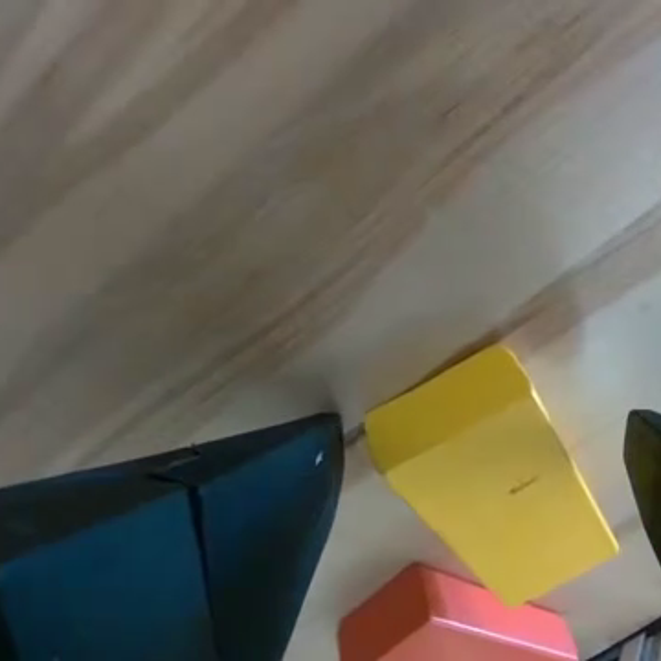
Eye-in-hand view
Compared with the yellow block at pixel <470, 456>, does the red block at pixel <434, 617> have more room between it and the photo's bottom edge? Return JSON.
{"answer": "no"}
The yellow block at pixel <470, 456> lands on which side, right or left, if the image is flipped side-to-side? Return JSON.
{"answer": "left"}
Tapping the yellow block at pixel <470, 456> on its left edge sends it which way, toward the centre or away from the centre of the image? Return JSON.
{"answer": "away from the centre"}
